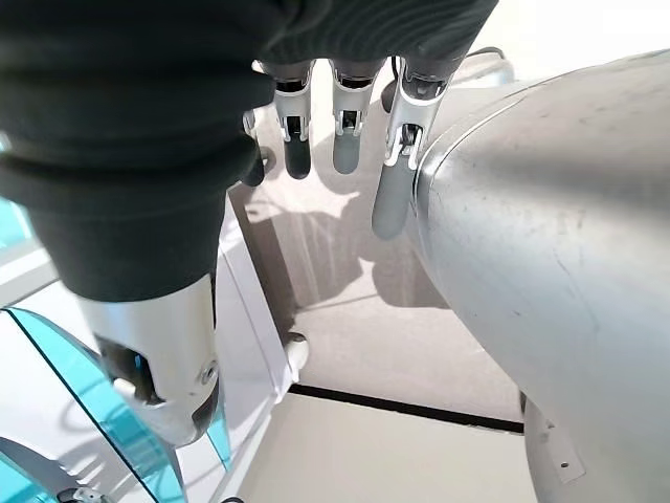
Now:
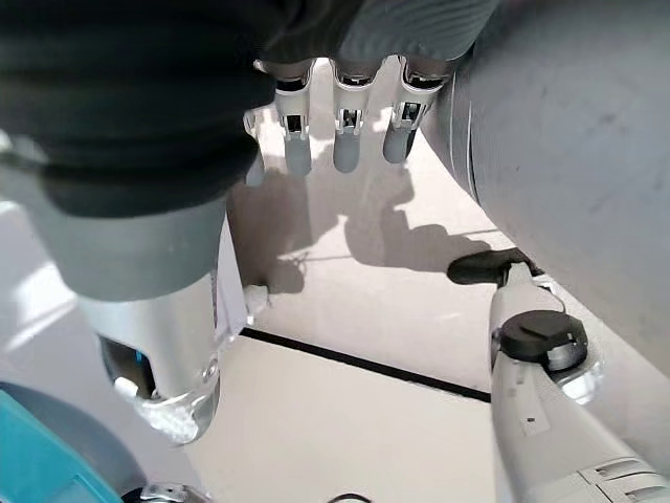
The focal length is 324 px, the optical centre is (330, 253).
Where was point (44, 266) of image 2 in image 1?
hidden
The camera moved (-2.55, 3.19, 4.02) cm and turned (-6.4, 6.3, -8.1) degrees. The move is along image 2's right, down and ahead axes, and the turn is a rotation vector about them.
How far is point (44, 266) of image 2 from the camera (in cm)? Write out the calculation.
In image 1: hidden, so can't triangulate
Estimated depth ≈ 36.6 cm
